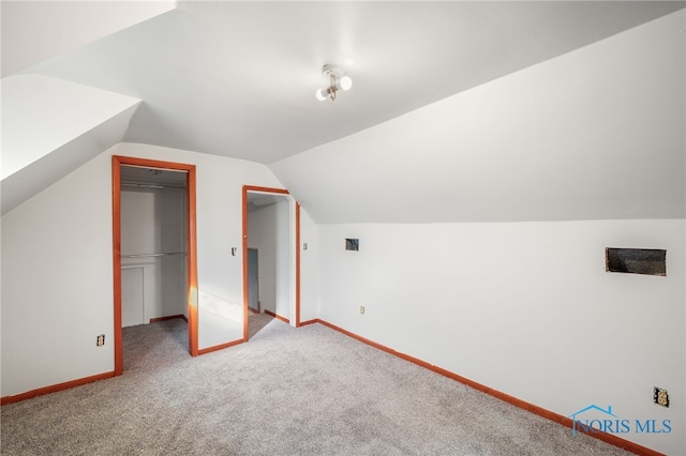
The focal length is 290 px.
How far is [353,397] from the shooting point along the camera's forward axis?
251cm

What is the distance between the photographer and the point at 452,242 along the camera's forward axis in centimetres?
285

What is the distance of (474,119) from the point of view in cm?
195

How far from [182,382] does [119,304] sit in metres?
1.02

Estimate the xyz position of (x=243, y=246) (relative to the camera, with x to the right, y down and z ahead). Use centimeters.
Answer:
(-129, 24, 374)

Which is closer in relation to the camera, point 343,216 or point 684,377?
point 684,377

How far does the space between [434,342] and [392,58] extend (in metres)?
2.66

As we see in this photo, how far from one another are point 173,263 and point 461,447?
4.82 meters

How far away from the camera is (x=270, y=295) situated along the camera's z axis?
501cm

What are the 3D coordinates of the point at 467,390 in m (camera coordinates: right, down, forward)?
(1.14, 1.49, 2.62)

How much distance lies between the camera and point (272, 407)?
7.79 feet

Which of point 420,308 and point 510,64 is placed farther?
point 420,308

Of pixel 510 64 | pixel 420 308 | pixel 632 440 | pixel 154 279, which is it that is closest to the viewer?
pixel 510 64

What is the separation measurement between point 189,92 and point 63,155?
3.48 ft

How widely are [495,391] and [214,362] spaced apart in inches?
112

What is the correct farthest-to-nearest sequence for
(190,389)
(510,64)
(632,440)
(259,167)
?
(259,167)
(190,389)
(632,440)
(510,64)

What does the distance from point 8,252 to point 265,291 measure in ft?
10.6

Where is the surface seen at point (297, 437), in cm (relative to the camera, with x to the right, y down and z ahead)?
(-32, 148, 203)

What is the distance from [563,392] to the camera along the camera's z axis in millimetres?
2180

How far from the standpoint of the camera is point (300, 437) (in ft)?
6.64

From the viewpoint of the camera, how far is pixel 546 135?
5.86 feet

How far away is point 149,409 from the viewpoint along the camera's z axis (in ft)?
7.68

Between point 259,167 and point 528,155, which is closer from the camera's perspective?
point 528,155
